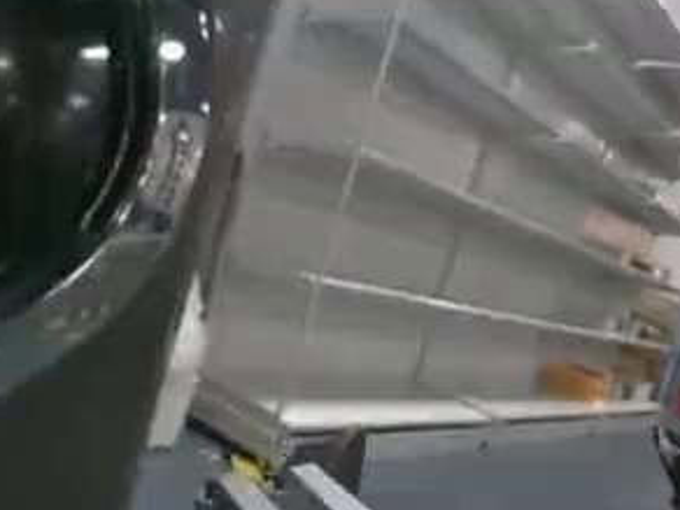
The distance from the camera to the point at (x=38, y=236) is 32.5 inches.
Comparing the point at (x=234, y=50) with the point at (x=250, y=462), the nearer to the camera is the point at (x=234, y=50).
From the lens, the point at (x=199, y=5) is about 32.4 inches away.
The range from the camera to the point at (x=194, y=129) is 33.5 inches.
